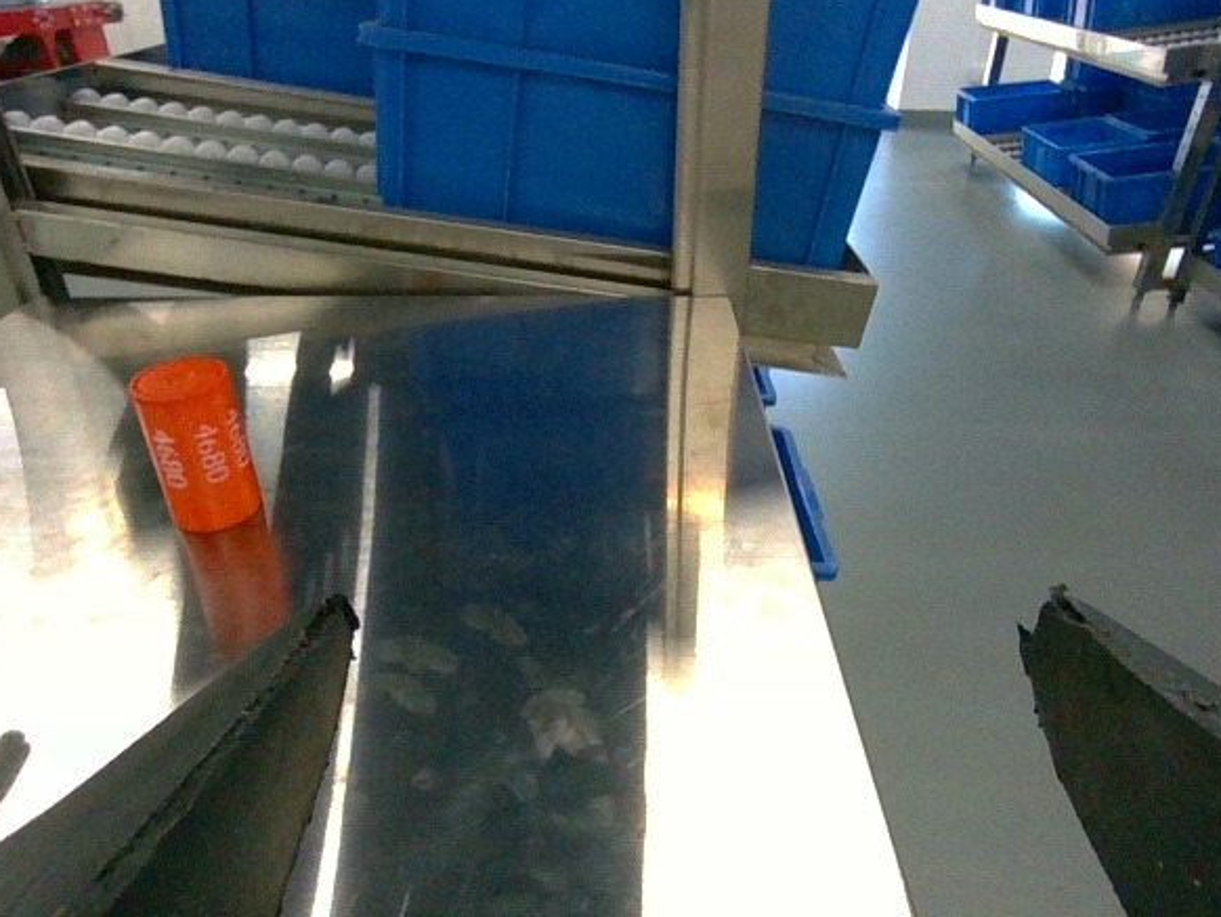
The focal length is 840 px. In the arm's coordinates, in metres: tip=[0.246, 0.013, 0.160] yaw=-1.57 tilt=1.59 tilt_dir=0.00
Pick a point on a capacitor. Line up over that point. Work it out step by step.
Capacitor: at (198, 445)
Where the gripper would land: below the picture
Offset right in the picture ≈ -0.218 m
Offset up in the picture ≈ 0.283 m
Picture right, in the arm's axes = (cos(yaw), sin(yaw)) = (cos(-1.57), sin(-1.57)) = (0.001, -1.000)
Picture up, in the arm's axes = (-sin(yaw), cos(yaw)) = (1.000, 0.001)
Move = offset right × picture right + offset up × picture up = -0.218 × (0.001, -1.000) + 0.283 × (1.000, 0.001) = (0.283, 0.218) m
New position = tip + move = (0.246, 0.013) + (0.283, 0.218) = (0.529, 0.231) m
Length of the move = √(0.283² + 0.218²) = 0.357 m
Lined up to begin with (within 0.02 m)? 0.357 ≥ 0.02, so no
